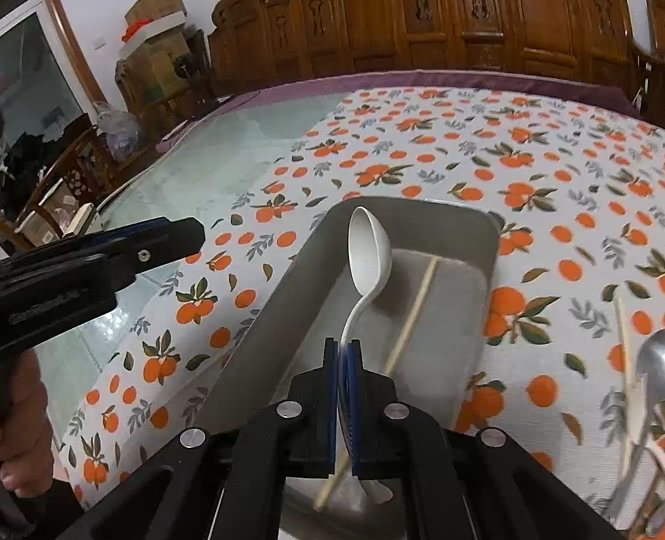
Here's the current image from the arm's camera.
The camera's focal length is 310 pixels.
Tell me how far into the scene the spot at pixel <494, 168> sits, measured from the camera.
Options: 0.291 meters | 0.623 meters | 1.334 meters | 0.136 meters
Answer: 0.291 meters
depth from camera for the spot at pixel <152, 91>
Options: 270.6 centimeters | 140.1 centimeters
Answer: 140.1 centimeters
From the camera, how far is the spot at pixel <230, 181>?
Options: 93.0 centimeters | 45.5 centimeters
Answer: 45.5 centimeters
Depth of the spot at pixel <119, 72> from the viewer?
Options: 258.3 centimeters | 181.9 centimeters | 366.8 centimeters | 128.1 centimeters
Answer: 128.1 centimeters
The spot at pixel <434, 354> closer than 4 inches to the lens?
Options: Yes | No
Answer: No
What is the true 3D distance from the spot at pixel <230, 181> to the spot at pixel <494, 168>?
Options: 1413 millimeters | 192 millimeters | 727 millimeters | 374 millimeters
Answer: 374 millimeters
